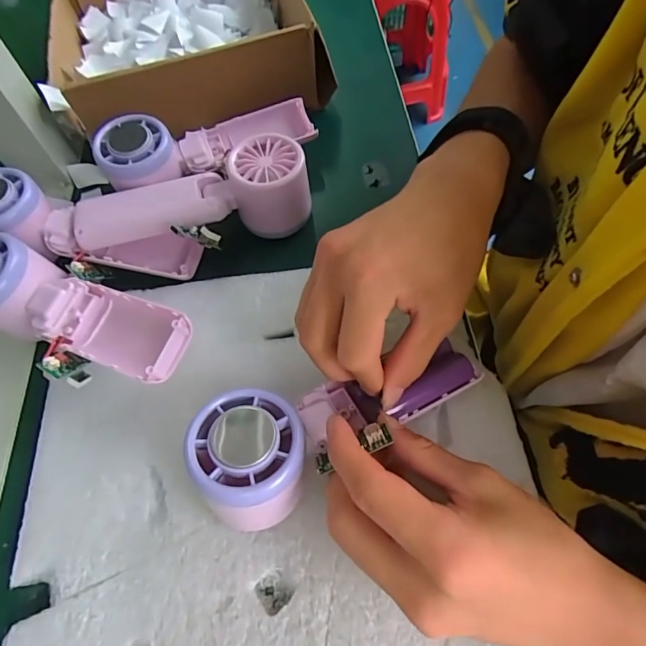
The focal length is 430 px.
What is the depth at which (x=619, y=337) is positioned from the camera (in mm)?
209

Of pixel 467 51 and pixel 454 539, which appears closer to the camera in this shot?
pixel 454 539

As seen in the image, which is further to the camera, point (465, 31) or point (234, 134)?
point (465, 31)

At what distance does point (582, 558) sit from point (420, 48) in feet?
5.738

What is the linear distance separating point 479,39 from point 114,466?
6.464 feet

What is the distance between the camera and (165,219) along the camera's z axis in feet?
0.995

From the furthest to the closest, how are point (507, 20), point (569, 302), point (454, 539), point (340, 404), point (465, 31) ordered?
point (465, 31), point (507, 20), point (340, 404), point (569, 302), point (454, 539)

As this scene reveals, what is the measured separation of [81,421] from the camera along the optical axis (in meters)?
0.260

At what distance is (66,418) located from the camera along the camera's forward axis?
0.855 ft

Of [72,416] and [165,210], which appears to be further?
[165,210]

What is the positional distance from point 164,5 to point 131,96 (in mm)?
167

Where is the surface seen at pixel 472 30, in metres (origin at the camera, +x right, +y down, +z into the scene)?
(0.558, -1.090, 1.606)

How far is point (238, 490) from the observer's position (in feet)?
0.611

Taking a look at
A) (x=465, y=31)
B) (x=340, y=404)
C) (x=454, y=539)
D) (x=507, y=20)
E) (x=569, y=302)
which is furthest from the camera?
(x=465, y=31)

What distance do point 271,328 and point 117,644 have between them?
185 mm

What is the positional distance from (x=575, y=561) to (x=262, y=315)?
211 mm

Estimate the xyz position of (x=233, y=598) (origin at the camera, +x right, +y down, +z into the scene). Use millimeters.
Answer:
(-46, 140, 218)

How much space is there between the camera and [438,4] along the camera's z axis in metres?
1.145

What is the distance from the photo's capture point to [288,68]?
0.357 m

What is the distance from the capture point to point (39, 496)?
244mm

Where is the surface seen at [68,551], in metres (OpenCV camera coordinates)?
(-0.136, 0.122, 0.230)

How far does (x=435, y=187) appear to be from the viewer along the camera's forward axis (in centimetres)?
21.6

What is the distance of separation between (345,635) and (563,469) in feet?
0.498
